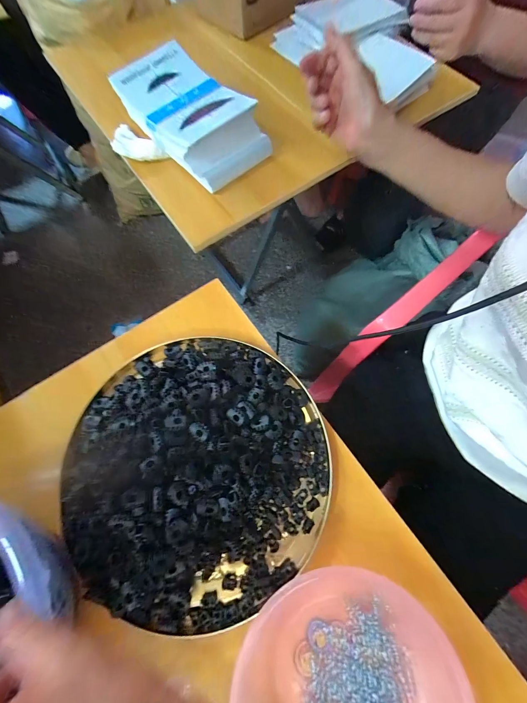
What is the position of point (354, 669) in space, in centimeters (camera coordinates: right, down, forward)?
(8.2, 28.5, 24.0)

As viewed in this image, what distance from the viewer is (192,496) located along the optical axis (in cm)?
27.2

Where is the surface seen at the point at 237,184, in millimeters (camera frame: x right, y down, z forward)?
(-39, -257, 412)

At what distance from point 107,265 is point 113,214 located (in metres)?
0.32

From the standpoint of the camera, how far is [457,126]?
0.61 metres

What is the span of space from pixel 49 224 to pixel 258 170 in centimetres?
120.4

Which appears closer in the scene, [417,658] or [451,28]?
[417,658]

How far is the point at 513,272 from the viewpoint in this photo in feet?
0.66

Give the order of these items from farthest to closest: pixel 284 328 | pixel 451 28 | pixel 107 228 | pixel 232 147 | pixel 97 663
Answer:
pixel 107 228 → pixel 284 328 → pixel 451 28 → pixel 232 147 → pixel 97 663

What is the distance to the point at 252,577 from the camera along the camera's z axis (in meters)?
0.27

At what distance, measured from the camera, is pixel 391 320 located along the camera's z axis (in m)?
0.39

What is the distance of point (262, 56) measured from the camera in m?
0.51

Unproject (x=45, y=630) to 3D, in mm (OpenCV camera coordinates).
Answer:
(-120, 154, 148)

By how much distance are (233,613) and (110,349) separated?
0.33m

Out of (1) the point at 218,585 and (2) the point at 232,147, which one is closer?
(1) the point at 218,585

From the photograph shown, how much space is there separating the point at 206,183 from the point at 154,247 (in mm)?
778

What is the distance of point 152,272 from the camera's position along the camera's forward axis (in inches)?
42.86

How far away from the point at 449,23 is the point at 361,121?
0.39 m

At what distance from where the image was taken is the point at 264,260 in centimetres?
101.7

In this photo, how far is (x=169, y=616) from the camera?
255 millimetres

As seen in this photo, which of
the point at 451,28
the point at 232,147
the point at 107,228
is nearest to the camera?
the point at 232,147

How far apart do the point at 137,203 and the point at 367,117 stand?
952mm

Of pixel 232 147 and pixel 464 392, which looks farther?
pixel 232 147
